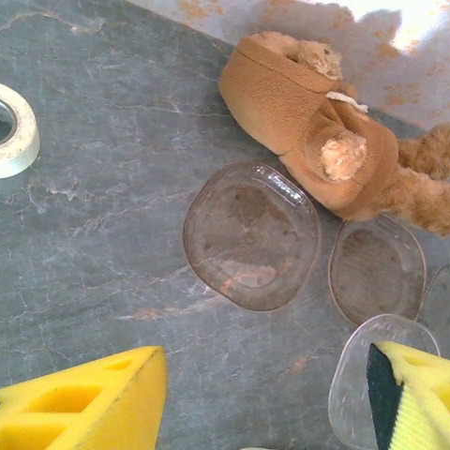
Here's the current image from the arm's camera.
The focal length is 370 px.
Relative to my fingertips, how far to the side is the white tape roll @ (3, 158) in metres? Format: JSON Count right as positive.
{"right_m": -0.20}
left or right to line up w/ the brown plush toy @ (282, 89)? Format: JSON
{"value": "right"}
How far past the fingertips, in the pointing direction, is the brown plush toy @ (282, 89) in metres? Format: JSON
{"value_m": 0.29}
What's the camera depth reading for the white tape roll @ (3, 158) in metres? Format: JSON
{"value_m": 0.27}
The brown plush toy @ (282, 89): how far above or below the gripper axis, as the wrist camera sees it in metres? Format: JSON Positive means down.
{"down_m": -0.04}
